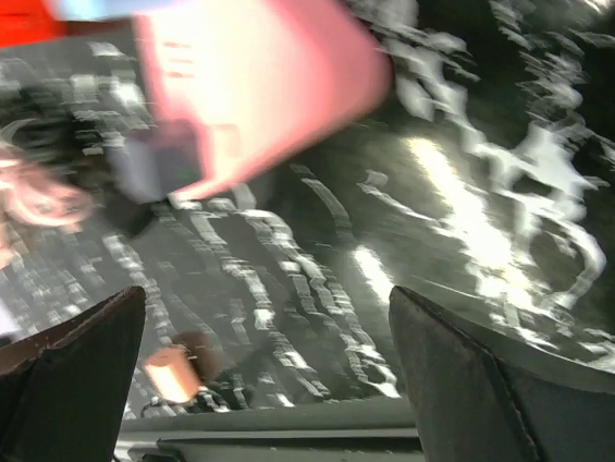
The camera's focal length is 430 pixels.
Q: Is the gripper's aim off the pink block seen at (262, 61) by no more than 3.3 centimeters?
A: no
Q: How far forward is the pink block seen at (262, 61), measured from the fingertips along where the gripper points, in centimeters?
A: about 6.7 centimeters
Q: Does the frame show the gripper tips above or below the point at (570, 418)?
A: above
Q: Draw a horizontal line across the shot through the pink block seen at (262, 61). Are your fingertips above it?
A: no
